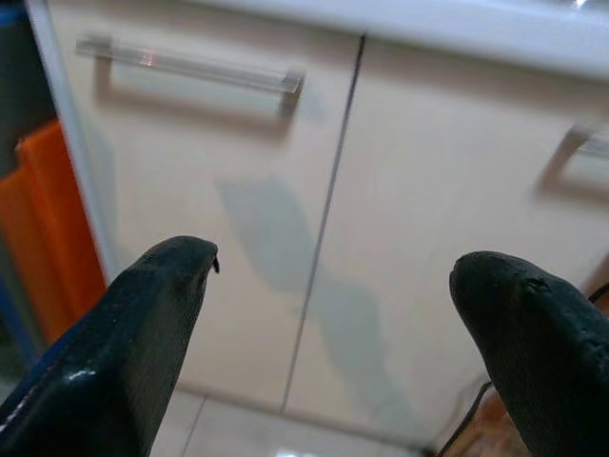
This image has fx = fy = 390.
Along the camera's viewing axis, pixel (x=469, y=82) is 11.8 inches out.
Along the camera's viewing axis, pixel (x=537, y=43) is 10.5 inches out.
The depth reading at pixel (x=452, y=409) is 23.0 inches.
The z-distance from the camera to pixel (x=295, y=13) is 11.5 inches.
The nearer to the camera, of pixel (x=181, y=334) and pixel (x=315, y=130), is pixel (x=181, y=334).
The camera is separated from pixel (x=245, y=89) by 13.2 inches.
